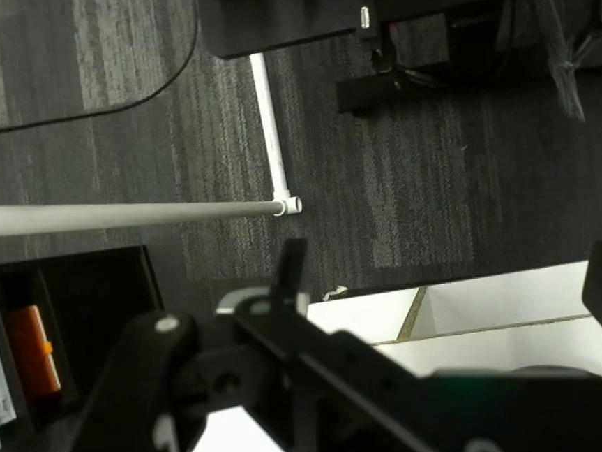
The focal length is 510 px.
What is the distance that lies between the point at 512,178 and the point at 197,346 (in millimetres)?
1180

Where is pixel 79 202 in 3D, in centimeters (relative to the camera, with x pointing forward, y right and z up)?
(156.7, -64.1, 6.9)

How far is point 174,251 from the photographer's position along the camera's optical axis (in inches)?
57.89

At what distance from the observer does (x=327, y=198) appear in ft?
4.315

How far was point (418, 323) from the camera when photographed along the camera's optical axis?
569 millimetres

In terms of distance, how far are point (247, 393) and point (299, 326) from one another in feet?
0.077

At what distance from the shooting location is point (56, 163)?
62.54 inches

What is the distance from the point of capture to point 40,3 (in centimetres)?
156.8

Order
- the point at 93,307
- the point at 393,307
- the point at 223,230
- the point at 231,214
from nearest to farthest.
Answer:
the point at 393,307
the point at 231,214
the point at 93,307
the point at 223,230

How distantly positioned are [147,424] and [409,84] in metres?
1.214

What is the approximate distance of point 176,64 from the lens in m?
1.436

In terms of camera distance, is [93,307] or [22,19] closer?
[93,307]

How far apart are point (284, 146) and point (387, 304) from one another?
0.696 metres

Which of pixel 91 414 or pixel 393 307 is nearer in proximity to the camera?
pixel 91 414

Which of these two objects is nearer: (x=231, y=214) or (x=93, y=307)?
(x=231, y=214)

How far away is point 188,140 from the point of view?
143.8cm

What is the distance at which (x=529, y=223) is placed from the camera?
3.787ft

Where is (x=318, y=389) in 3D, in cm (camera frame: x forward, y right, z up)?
(8.9, 0.3, -2.8)

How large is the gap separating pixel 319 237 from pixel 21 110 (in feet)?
3.284

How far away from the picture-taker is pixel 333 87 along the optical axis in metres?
1.291

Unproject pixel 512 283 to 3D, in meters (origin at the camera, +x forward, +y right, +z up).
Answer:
(0.702, 0.301, -0.082)

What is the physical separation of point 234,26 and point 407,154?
764 mm

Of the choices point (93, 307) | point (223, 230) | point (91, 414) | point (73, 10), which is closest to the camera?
point (91, 414)
